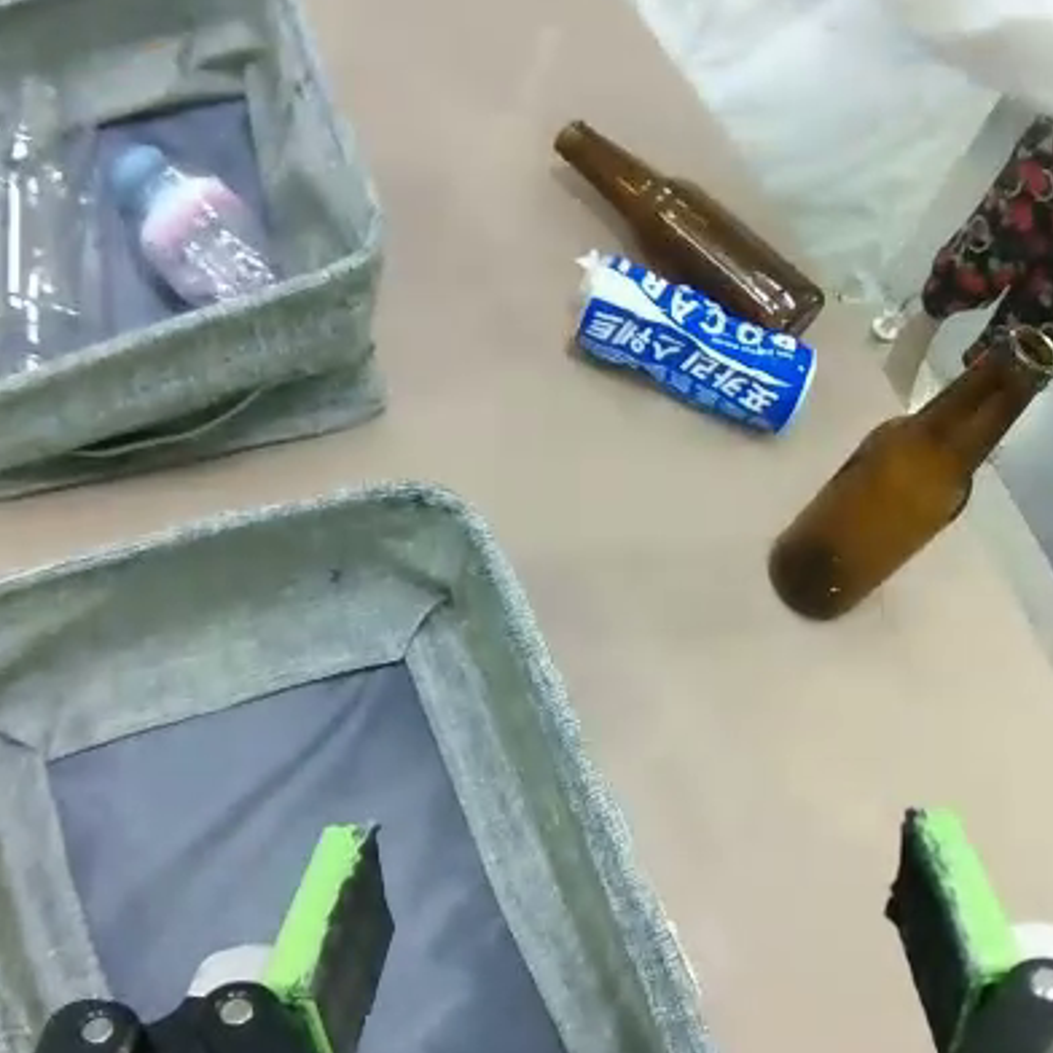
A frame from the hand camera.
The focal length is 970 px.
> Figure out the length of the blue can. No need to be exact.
~5 inches
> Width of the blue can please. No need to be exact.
~2 inches
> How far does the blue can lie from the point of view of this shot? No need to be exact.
~19 inches
